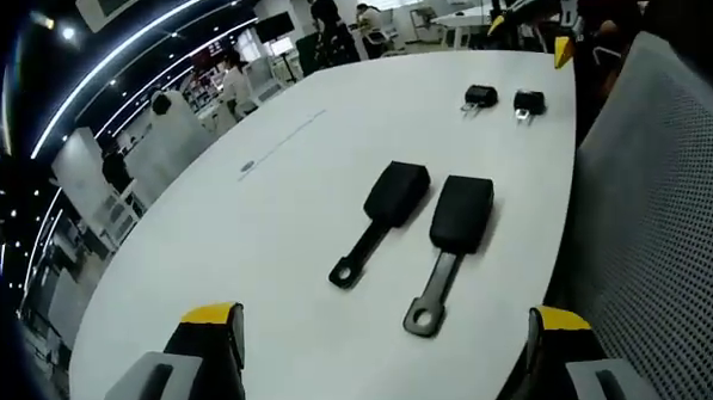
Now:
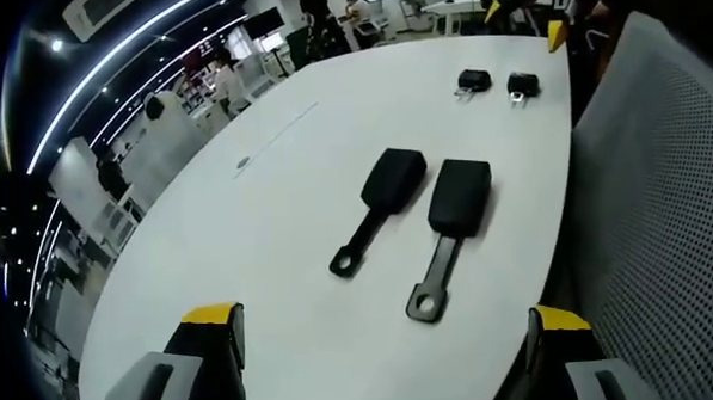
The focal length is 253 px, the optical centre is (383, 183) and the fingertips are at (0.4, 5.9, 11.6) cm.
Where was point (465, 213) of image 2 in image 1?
[466, 230]
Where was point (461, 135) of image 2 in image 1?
[466, 151]
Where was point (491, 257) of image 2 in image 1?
[490, 273]
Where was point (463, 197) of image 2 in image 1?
[466, 214]
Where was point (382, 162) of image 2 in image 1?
[386, 175]
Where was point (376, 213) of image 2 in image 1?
[378, 225]
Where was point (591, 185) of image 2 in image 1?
[592, 205]
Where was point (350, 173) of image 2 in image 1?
[352, 182]
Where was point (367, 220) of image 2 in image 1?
[368, 232]
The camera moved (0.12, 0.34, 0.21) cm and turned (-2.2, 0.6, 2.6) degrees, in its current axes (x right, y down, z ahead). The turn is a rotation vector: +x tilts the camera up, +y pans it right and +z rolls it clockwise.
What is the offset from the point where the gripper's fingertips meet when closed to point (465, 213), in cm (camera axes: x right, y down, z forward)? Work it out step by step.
Match in image 1: (466, 230)
Lens distortion: small
Corrected for the turn = (466, 230) rotated by (2.2, -0.6, -2.6) degrees = (464, 216)
Parallax in y = 216 - 213 = 3 px, too small to triangulate
Estimated depth ≈ 21.4 cm
Right of the camera ≈ 7.2 cm
Down from the camera ≈ 2.7 cm
Offset = (right, down, depth) - fingertips = (7.2, 2.7, 21.4) - (0.4, 5.9, 11.6) = (6.8, -3.2, 9.8) cm
Is that point where the fingertips would close? no
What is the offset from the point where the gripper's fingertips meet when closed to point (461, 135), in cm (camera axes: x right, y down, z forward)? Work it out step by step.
Match in image 1: (466, 151)
Lens distortion: small
Corrected for the turn = (466, 151) rotated by (2.2, -0.6, -2.6) degrees = (462, 138)
Parallax in y = 138 - 135 = 3 px, too small to triangulate
Estimated depth ≈ 32.9 cm
Right of the camera ≈ 10.7 cm
Down from the camera ≈ -6.5 cm
Offset = (right, down, depth) - fingertips = (10.7, -6.5, 32.9) - (0.4, 5.9, 11.6) = (10.3, -12.4, 21.3) cm
Is that point where the fingertips would close? no
